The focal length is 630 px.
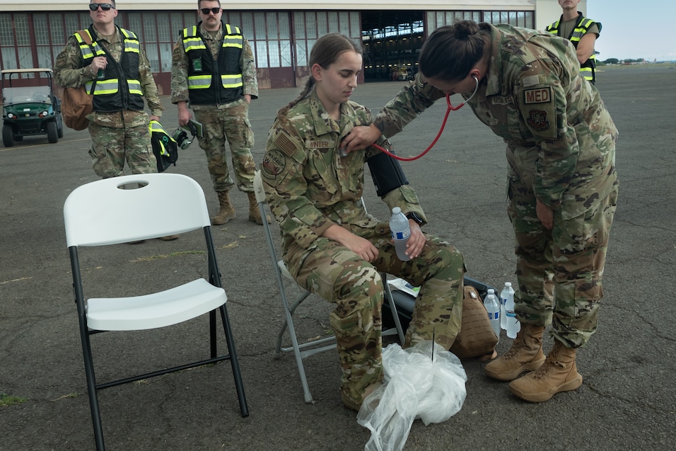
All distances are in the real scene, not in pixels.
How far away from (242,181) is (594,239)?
4.32 meters

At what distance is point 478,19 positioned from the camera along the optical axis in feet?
141

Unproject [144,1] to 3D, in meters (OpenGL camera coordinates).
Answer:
(-9.86, 11.39, -31.94)

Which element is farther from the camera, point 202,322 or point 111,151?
point 111,151

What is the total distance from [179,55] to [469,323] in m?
4.41

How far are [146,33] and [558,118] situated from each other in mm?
33066

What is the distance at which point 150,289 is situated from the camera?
15.6 feet

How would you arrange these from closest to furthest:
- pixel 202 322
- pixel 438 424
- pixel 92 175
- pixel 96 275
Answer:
1. pixel 438 424
2. pixel 202 322
3. pixel 96 275
4. pixel 92 175

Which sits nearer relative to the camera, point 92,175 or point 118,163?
point 118,163

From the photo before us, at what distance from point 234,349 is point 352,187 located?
1047 mm

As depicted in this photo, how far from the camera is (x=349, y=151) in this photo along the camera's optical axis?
10.8 ft

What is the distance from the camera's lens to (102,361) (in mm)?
3631

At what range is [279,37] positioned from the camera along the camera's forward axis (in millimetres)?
35493

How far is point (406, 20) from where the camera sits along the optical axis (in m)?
44.2

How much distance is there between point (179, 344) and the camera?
382 centimetres

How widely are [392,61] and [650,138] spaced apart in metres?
38.9

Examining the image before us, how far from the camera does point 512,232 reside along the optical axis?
18.6ft

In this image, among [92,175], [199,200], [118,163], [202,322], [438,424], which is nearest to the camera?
[438,424]

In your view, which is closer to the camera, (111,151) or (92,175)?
(111,151)

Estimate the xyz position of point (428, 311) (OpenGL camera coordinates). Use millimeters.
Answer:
(436, -414, -3061)

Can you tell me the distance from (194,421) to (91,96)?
395 cm

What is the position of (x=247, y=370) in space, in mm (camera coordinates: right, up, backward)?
(-496, -796, -3476)

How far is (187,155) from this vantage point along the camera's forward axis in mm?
11811
